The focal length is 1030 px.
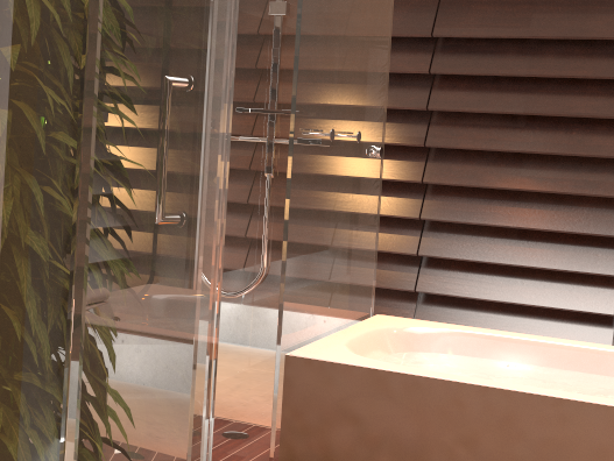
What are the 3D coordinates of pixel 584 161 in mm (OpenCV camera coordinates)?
(1362, -345, 5176)

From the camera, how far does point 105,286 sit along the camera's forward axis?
1.19 meters

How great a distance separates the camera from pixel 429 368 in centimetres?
345

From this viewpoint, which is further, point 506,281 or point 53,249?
point 506,281

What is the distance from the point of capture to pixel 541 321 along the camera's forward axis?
5273mm

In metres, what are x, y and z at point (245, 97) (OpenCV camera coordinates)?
(-0.24, -0.53, 4.06)

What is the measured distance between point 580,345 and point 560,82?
1983mm

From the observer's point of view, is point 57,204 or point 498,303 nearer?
point 57,204

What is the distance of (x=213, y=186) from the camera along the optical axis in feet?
4.68

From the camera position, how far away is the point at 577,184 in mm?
5130

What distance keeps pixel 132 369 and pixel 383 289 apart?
4.38 metres

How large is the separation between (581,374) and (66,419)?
8.72 ft

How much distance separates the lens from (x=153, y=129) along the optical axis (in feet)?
4.12

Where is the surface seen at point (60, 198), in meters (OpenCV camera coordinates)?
(-0.28, -0.04, 1.16)

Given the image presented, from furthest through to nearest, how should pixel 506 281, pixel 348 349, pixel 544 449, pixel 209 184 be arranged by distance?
pixel 506 281, pixel 348 349, pixel 544 449, pixel 209 184

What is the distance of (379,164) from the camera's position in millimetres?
3842

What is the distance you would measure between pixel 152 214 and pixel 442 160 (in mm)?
4247

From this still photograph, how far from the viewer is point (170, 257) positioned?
52.4 inches

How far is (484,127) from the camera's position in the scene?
17.4 ft

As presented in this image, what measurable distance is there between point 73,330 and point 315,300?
2.20 m

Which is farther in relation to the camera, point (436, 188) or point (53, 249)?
point (436, 188)

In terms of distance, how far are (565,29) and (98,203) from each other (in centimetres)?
432

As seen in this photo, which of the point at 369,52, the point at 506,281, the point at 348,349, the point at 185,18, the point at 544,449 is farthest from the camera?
the point at 506,281
